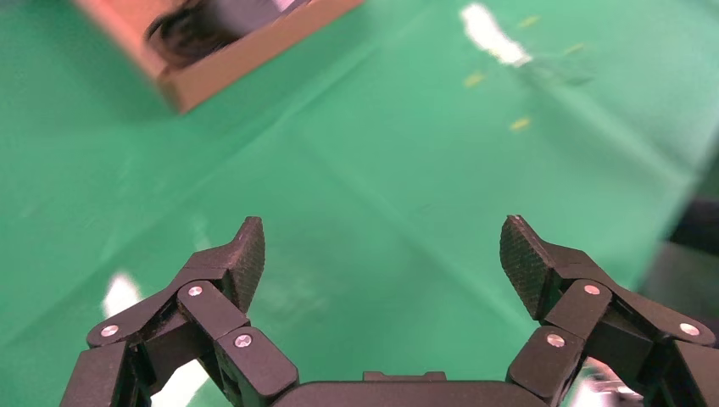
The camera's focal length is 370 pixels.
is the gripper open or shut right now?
it's open, with its two fingers spread apart and nothing between them.

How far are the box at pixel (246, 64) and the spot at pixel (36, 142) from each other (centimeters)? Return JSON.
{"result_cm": 17.2}

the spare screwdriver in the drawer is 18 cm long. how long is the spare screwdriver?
18 cm

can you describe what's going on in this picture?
a black two-fingered gripper is held over a shiny green surface with creases in it. a cardboard box with a dark cable and a dark grey item in it sits at the top left. there are some small yellow marks and a white patch toward the top right, and the background is blurry.

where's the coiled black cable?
it's inside the cardboard box, next to a dark grey item.

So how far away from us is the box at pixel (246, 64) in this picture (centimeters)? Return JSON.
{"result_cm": 31.4}

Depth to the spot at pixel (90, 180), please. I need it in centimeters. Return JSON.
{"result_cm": 27.8}

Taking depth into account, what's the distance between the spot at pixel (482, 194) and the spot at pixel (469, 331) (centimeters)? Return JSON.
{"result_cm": 11.7}

